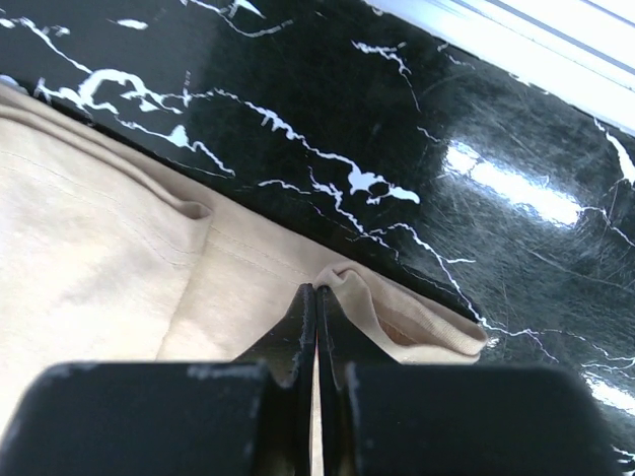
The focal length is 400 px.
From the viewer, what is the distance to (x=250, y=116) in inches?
5.56

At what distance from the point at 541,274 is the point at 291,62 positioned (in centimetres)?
11.6

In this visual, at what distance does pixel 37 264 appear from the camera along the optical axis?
0.588ft

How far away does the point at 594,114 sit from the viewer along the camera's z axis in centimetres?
12.1

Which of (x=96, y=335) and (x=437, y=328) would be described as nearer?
(x=437, y=328)

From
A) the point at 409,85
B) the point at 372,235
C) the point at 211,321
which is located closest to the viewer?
the point at 409,85

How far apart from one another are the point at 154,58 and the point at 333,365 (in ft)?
0.405

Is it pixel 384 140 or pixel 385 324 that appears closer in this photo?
pixel 384 140

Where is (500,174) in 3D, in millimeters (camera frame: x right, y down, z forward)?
(62, -22, 133)

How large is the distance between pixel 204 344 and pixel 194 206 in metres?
0.069

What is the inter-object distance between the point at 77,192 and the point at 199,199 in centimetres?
5.2

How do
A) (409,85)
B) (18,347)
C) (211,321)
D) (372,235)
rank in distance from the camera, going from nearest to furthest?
(409,85), (372,235), (211,321), (18,347)

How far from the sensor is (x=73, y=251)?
0.569ft

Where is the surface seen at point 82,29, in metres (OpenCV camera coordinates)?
(-0.083, -0.073, 0.140)

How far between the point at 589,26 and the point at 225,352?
181 mm

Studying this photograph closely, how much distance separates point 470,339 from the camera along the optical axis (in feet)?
0.505

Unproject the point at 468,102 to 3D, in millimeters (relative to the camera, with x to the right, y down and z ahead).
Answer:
(48, -43, 126)

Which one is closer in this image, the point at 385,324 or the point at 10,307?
the point at 385,324

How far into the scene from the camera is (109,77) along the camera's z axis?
0.476 ft

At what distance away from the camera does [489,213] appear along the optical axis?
5.50 inches

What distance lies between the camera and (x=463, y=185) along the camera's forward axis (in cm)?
13.7

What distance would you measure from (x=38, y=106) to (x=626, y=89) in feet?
0.664

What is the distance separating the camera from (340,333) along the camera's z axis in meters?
0.097
